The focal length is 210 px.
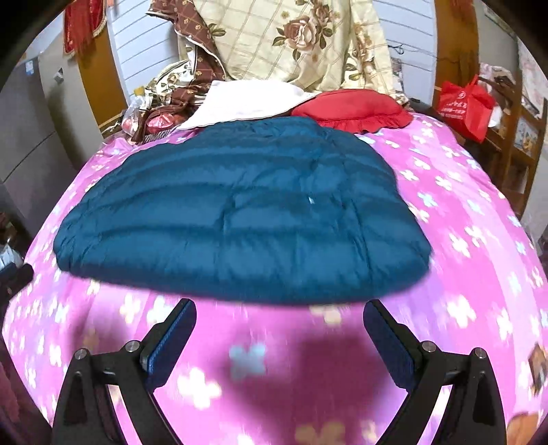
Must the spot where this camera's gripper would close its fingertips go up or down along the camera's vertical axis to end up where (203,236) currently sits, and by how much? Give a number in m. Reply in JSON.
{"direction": "up", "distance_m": 0.042}

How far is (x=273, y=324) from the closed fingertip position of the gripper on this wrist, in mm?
78

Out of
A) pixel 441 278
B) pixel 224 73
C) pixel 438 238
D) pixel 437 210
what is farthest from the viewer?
pixel 224 73

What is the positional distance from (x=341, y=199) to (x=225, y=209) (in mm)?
114

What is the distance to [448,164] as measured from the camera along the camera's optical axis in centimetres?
35.1

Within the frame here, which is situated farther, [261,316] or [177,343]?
[261,316]

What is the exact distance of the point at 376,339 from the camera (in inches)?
3.52

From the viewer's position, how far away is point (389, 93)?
1.918 feet

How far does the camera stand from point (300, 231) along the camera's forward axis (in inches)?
7.23

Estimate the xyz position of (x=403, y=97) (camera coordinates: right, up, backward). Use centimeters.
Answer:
(54.8, 62.7, -62.0)

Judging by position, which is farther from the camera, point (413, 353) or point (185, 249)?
point (185, 249)

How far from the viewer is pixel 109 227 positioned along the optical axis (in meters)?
0.208

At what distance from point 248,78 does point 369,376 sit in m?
1.069

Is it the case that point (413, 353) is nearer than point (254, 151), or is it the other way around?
point (413, 353)

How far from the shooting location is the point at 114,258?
0.620 ft

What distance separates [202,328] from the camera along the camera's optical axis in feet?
0.645

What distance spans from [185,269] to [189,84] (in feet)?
2.999

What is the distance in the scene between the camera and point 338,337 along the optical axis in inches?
7.06

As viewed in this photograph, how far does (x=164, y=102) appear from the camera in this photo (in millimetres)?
680

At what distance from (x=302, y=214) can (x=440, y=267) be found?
193 millimetres

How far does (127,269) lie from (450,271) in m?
0.385

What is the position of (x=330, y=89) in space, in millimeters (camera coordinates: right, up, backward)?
(241, 677, -727)

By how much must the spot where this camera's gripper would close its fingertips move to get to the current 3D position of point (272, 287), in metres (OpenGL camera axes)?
(-0.004, -0.001, -0.045)

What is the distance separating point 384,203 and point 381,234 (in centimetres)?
3.9

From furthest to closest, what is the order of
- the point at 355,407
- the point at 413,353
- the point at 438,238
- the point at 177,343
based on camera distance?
1. the point at 438,238
2. the point at 355,407
3. the point at 177,343
4. the point at 413,353

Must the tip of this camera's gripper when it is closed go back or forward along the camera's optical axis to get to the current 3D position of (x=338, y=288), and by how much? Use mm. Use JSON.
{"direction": "forward", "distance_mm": 40}

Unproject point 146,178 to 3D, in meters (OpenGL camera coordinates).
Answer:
(-0.172, 0.085, -0.232)
